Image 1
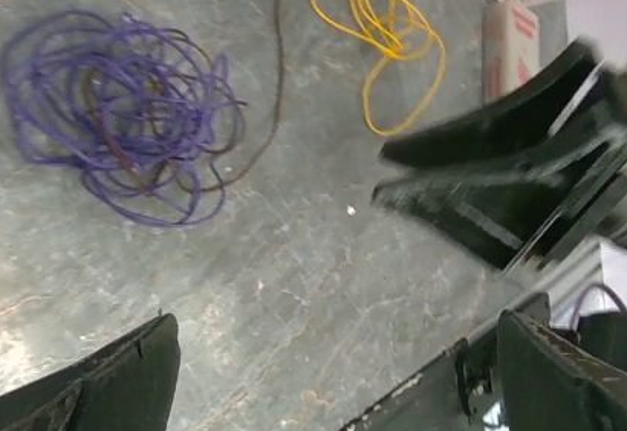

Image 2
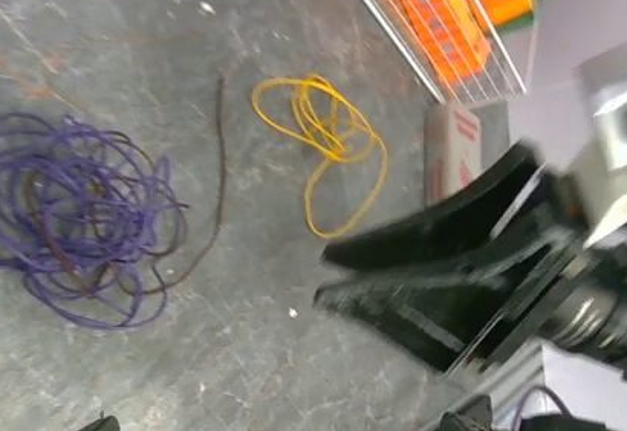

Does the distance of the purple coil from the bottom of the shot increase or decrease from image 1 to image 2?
decrease
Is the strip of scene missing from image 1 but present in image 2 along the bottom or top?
top
